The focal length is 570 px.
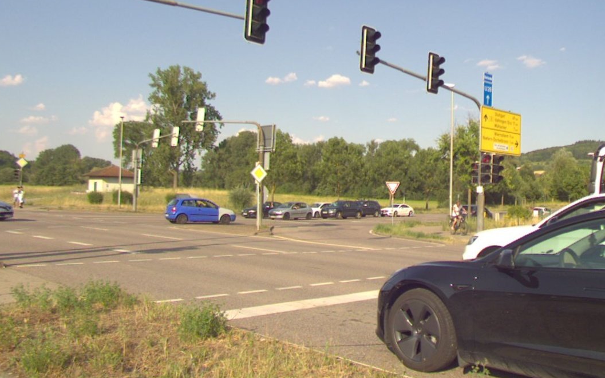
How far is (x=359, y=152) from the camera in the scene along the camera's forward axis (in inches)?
2774

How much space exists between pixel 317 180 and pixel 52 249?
54827mm

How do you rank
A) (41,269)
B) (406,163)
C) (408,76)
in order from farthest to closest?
(406,163), (408,76), (41,269)

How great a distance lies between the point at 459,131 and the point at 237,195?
24.0 meters

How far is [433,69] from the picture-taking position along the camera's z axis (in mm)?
18658

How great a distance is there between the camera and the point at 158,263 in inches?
513

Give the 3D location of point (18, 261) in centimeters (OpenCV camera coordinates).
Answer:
(-591, 148, 1310)

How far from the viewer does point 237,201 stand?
5940cm

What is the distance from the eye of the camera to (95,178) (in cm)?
8380

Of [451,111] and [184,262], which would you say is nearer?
[184,262]

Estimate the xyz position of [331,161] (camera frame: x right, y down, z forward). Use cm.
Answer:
(367, -330, 7047)

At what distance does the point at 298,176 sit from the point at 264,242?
40515mm

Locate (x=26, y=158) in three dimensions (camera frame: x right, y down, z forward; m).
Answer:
(-22.74, -2.56, 51.69)

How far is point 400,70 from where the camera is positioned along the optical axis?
18143 millimetres

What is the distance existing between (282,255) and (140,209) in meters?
39.1

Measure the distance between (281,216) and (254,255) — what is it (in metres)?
28.6

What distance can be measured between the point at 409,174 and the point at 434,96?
5954 cm

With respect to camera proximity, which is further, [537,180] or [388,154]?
[388,154]

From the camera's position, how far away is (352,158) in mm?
69739

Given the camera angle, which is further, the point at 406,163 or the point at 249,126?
the point at 406,163

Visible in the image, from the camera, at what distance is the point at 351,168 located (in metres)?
68.6

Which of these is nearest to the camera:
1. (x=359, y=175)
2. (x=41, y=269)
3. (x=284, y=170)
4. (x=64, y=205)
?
(x=41, y=269)

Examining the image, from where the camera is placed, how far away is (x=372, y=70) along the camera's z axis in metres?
16.9
